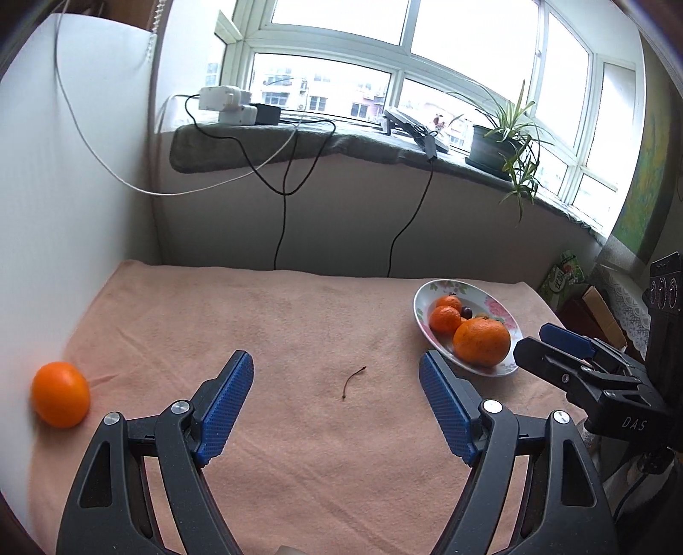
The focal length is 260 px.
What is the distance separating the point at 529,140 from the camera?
398mm

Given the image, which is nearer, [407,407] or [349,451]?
[349,451]

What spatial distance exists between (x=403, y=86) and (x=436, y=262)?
0.960 m

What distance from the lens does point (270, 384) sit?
23.8 cm

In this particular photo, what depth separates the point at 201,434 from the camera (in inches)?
2.49

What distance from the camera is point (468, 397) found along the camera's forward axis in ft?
0.249

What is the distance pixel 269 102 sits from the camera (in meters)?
0.956

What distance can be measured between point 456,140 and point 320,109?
0.713m

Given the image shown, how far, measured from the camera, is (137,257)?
1.233ft

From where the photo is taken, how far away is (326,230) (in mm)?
498

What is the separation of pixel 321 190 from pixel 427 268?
0.315m

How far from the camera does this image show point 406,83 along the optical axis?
94.7cm

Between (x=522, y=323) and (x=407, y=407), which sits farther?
(x=522, y=323)

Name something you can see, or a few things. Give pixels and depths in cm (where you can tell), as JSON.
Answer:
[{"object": "small dry stem", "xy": [349, 378], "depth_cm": 26.0}, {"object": "white panel", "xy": [64, 214]}, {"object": "floral plate", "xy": [504, 370], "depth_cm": 26.0}, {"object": "loose orange", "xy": [61, 394]}]

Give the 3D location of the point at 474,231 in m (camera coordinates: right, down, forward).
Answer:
(0.333, -0.128, 0.566)

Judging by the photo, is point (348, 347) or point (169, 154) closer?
point (348, 347)

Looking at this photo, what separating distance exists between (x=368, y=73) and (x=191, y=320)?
1241mm

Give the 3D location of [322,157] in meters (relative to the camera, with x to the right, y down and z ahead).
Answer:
(-0.024, -0.219, 0.416)
